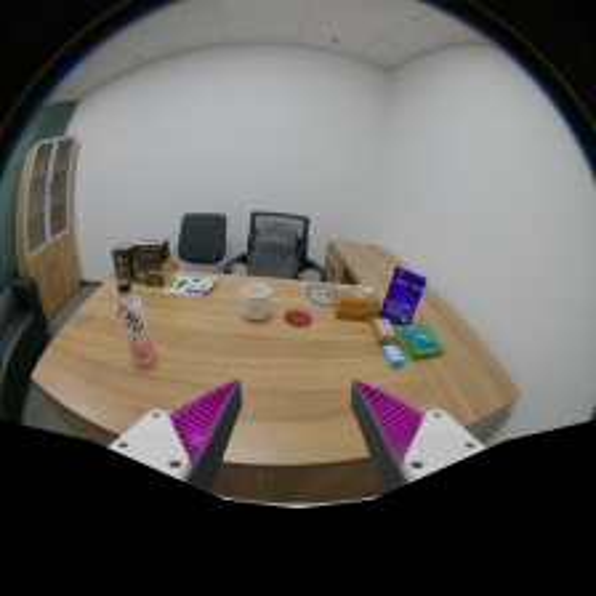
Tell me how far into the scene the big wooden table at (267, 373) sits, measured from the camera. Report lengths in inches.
About 20.3 in
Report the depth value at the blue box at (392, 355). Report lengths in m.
About 0.596 m
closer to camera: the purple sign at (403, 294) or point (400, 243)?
The purple sign at (403, 294)
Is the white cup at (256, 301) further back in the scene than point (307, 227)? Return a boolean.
False
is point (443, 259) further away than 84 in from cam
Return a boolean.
False
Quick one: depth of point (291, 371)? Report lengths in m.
About 0.533 m
